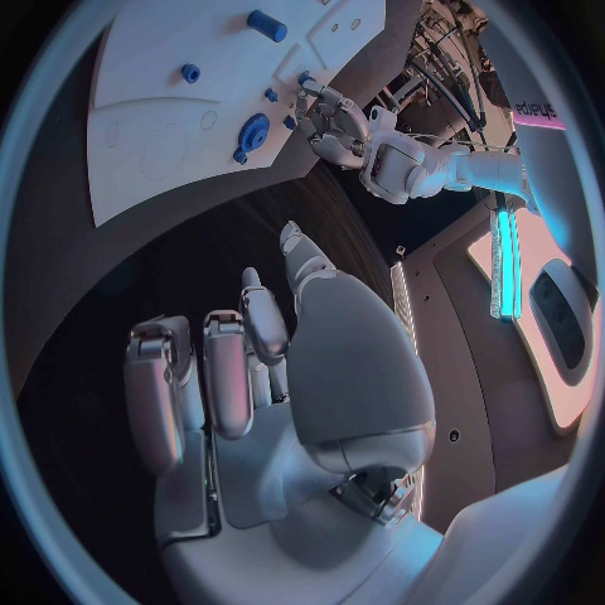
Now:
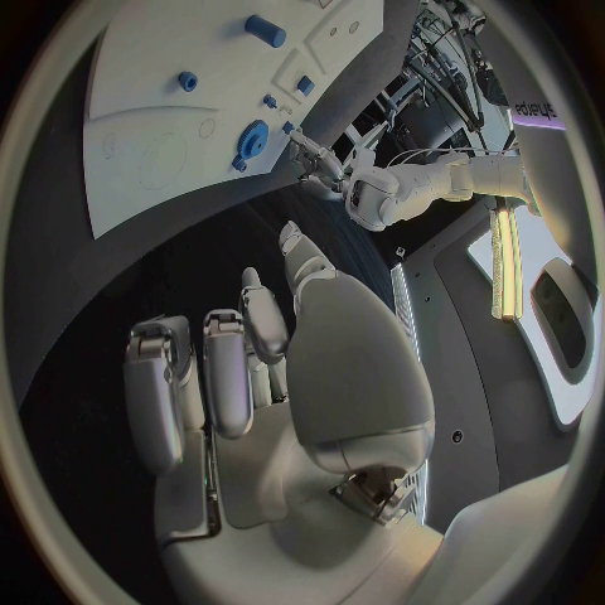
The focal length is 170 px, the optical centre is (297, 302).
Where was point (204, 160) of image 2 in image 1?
[205, 152]
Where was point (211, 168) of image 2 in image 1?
[212, 160]
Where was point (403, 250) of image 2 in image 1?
[404, 248]
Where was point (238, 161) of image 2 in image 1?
[239, 154]
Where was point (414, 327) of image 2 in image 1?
[412, 326]
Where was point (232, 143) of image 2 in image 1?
[233, 135]
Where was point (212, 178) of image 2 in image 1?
[213, 170]
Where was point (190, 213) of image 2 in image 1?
[191, 205]
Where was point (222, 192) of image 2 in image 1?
[222, 184]
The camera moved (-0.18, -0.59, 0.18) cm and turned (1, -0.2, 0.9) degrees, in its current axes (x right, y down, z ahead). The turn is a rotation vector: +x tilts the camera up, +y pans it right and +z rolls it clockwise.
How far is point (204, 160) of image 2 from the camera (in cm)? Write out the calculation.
Same point in image 1: (205, 152)
Lens distortion: too large to triangulate
Depth by eye ≈ 18.6 cm
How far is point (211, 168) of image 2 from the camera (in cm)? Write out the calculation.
Same point in image 1: (212, 160)
Lens distortion: too large to triangulate
Depth by eye ≈ 20.9 cm
